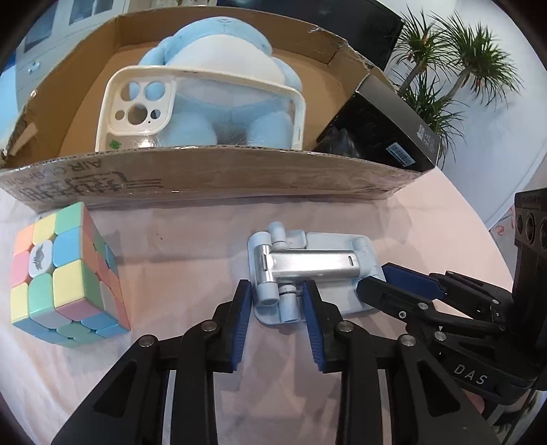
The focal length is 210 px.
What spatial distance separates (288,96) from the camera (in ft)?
0.461

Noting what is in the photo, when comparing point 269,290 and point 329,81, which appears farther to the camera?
point 329,81

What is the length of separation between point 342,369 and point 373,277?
77 mm

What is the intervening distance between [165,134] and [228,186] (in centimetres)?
5.7

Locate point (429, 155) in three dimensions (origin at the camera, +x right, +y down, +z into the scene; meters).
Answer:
(0.135, -0.067, 0.142)

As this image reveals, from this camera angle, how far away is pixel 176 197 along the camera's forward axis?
0.142m

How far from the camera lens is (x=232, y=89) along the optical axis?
0.124 m

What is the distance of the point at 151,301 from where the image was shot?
0.108 meters

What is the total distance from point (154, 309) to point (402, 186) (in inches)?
9.67

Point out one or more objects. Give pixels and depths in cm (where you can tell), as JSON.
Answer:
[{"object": "pastel puzzle cube", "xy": [65, 277]}, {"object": "folded light-blue phone stand", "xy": [308, 270], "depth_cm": 12.3}, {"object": "cardboard box", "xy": [219, 178], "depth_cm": 12.8}]

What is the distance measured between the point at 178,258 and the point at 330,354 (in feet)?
0.354

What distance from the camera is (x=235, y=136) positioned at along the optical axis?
156mm

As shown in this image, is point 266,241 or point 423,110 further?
point 423,110

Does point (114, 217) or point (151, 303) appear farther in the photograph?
point (114, 217)

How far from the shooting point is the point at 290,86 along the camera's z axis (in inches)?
6.96

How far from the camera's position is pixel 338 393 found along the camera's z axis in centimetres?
10.1

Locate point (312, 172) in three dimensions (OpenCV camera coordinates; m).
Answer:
(0.026, -0.041, 0.141)

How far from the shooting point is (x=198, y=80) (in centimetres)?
11.0
